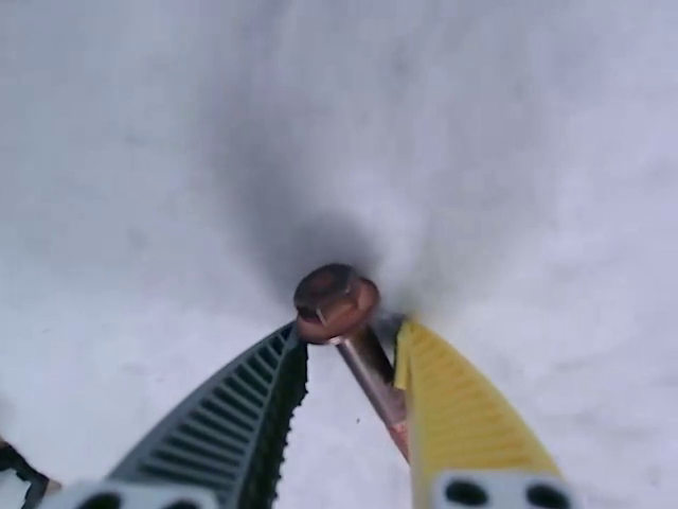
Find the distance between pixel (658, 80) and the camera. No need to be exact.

That's 8 cm.

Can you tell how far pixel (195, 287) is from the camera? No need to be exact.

Depth: 12 cm.

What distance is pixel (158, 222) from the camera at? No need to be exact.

Maybe 11 cm.

